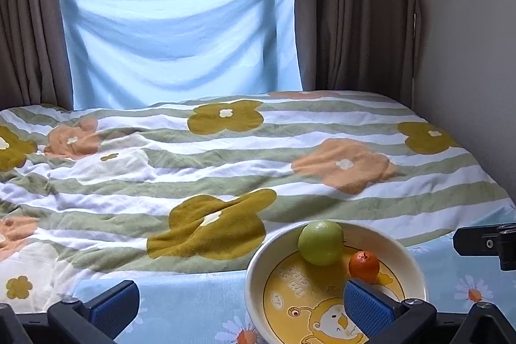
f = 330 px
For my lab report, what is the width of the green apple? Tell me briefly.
About 53 millimetres.
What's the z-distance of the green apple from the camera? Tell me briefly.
Approximately 363 millimetres.
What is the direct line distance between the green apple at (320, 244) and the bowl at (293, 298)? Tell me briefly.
About 68 millimetres apart.
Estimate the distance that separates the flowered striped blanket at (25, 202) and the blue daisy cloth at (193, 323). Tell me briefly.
Best guess: 812 millimetres.
